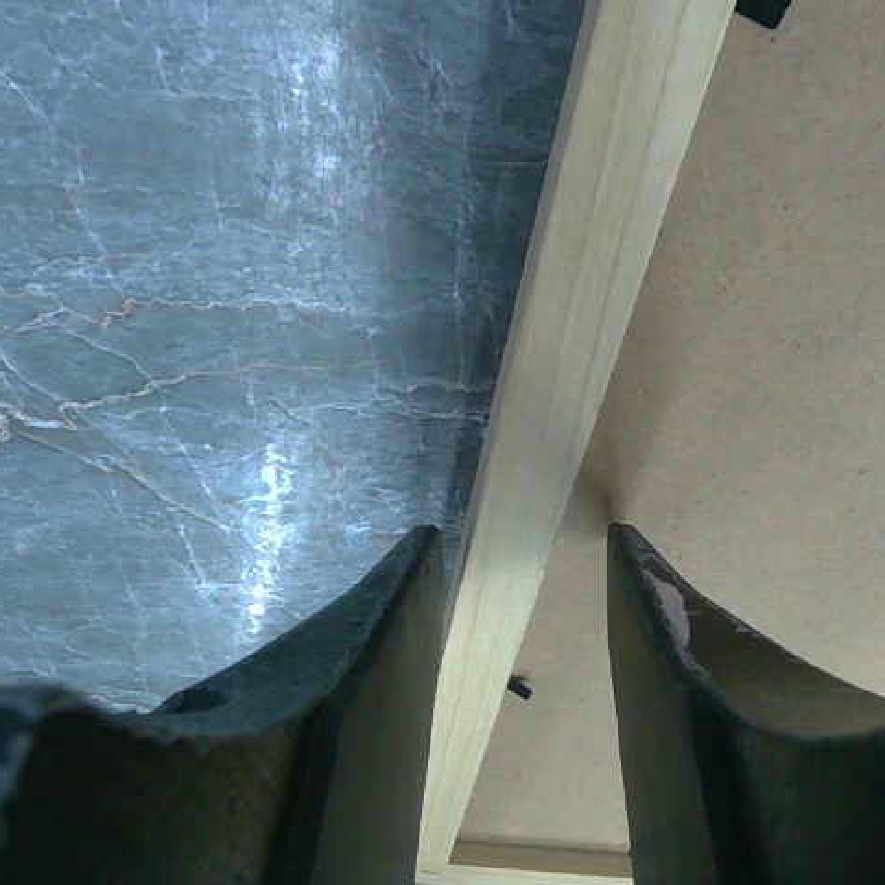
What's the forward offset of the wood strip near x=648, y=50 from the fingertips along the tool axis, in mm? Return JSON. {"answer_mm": 18}
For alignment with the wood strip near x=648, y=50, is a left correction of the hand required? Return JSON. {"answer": false}
